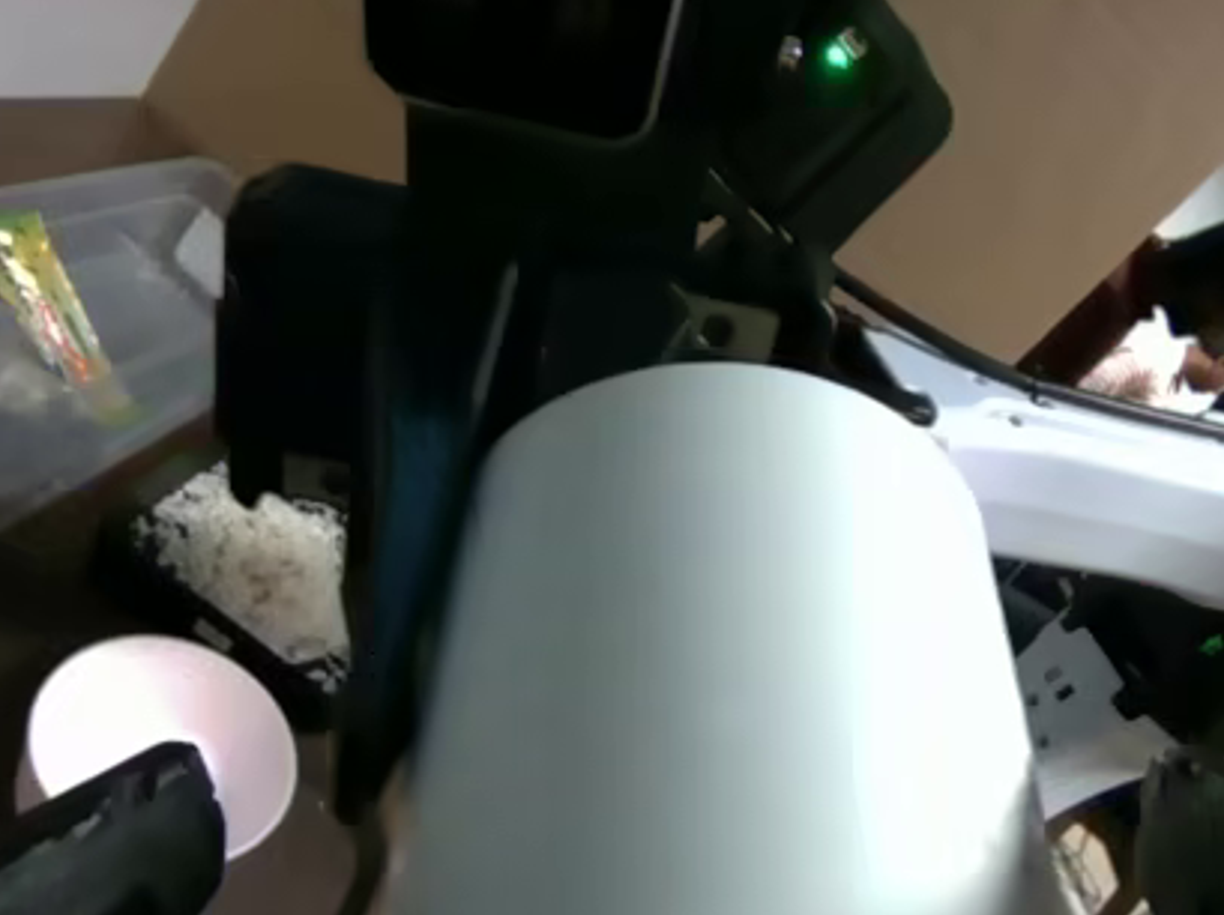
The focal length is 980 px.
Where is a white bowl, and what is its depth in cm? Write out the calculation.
Location: (145, 692)
Edge pixels: (35, 706), (293, 770)
Size in the image = sqrt((293 - 35)**2 + (770 - 706)**2) = 266 px
True size ~ 11.9 cm
Depth = focal length * true size / size in the image = 980 * 11.9 / 266 = 43.8 cm
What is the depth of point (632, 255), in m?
0.16
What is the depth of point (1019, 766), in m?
0.09
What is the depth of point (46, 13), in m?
0.78
